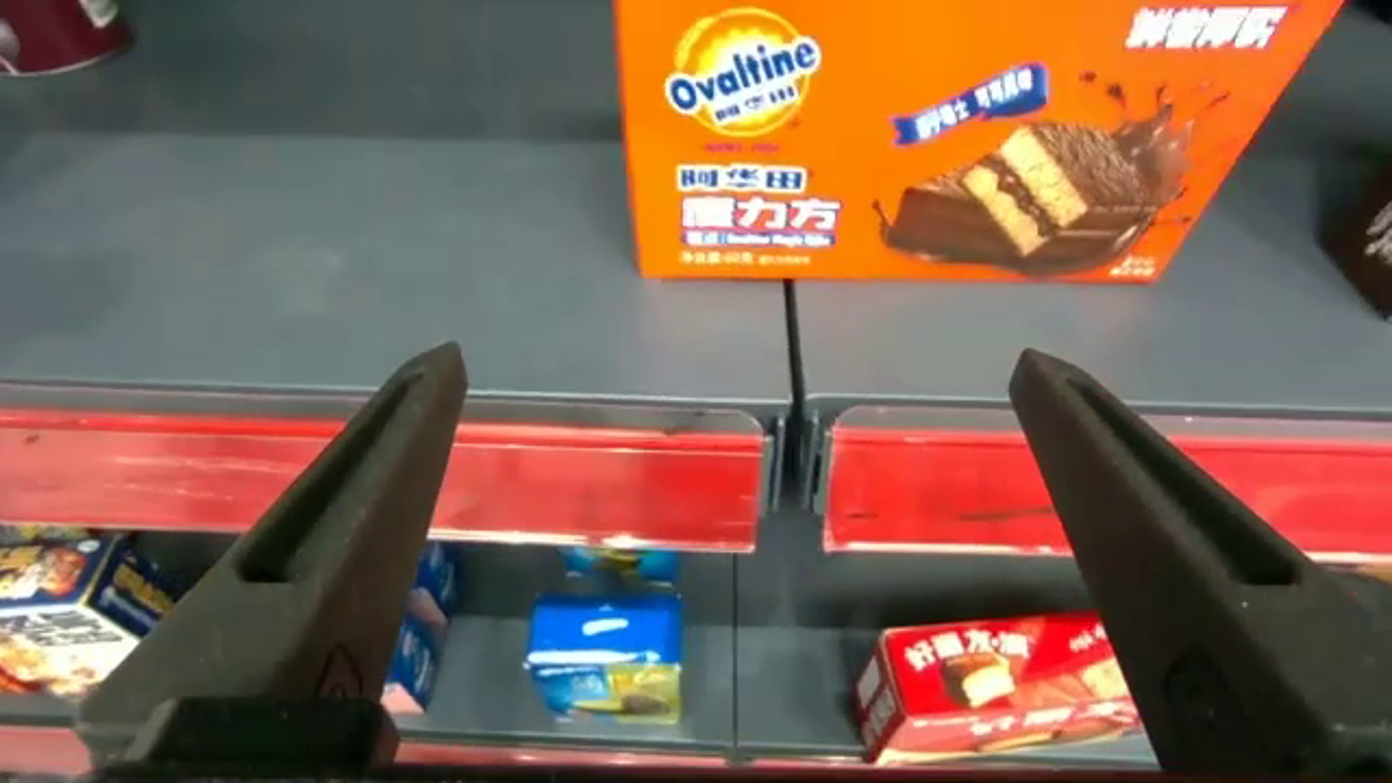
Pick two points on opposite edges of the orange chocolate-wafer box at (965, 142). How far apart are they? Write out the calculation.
Real span: about 17.9 cm
Endpoints: (625, 142), (1249, 142)
Span in pixels = 1249 - 625 = 624 px
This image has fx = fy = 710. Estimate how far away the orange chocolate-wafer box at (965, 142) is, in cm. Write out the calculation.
Distance from the camera = focal length * real span / span in pixels = 710 * 17.9 / 624 = 20.4 cm
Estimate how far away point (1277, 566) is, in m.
0.079
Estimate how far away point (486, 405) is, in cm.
21.7
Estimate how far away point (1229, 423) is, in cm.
20.7
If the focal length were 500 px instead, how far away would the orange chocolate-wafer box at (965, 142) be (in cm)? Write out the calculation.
Distance from the camera = focal length * real span / span in pixels = 500 * 17.9 / 624 = 14.3 cm
